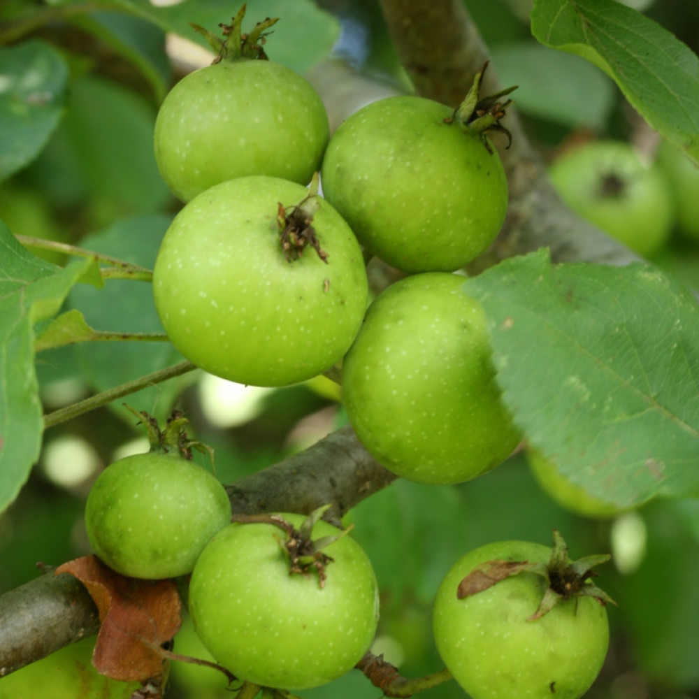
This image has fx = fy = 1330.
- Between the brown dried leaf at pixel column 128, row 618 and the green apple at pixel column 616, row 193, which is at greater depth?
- The green apple
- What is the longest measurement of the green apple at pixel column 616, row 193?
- 3.9 centimeters
